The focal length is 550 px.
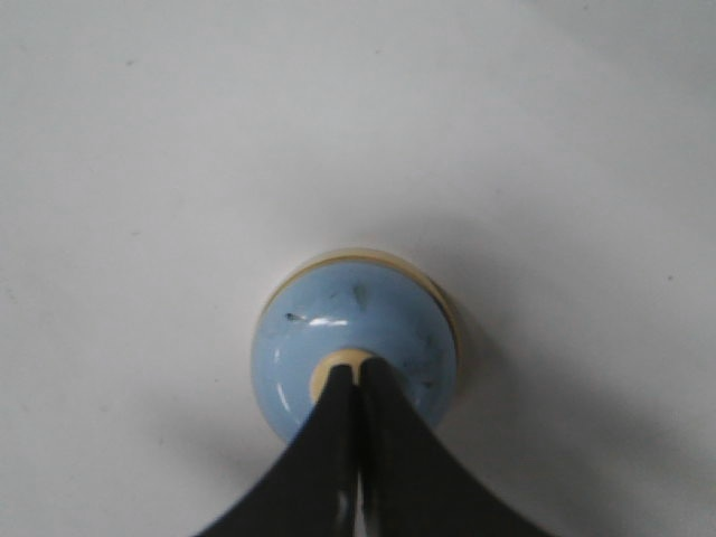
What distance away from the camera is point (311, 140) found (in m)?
0.172

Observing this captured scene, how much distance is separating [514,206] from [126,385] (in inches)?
5.43

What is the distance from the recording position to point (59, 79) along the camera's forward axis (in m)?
0.170

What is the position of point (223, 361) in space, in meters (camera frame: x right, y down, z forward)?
(-0.045, 0.034, 0.178)

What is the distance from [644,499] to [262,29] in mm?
196

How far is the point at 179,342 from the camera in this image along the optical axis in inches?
7.00

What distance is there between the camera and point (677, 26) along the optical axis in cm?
17.0

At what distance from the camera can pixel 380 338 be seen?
0.140 metres

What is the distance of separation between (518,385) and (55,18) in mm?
186

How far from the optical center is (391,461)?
7.8 centimetres

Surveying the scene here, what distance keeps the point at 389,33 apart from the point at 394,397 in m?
0.120

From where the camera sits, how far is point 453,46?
0.172m

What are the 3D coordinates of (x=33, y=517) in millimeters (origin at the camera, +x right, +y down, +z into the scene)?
(-110, 87, 184)

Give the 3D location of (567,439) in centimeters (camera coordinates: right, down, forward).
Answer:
(6.8, 6.0, 18.2)

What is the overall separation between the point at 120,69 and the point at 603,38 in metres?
0.149

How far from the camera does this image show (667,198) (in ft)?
0.575

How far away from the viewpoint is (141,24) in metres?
0.168

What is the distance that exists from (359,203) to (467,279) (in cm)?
4.3
